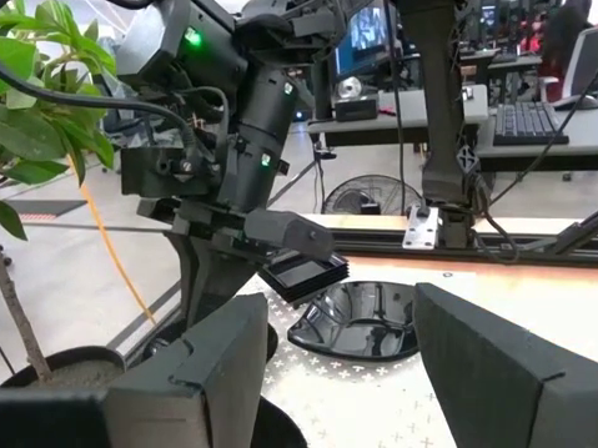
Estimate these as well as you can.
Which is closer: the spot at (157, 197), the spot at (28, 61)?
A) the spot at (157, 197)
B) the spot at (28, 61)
B)
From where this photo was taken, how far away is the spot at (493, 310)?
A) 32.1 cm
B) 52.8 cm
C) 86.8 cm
B)
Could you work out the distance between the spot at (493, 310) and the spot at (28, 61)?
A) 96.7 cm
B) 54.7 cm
B)
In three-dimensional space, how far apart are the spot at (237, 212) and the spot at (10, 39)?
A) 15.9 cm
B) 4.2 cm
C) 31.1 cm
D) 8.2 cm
A)
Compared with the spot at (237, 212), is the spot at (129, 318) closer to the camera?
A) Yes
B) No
B)
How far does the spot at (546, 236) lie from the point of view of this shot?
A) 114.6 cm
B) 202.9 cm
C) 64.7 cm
C)
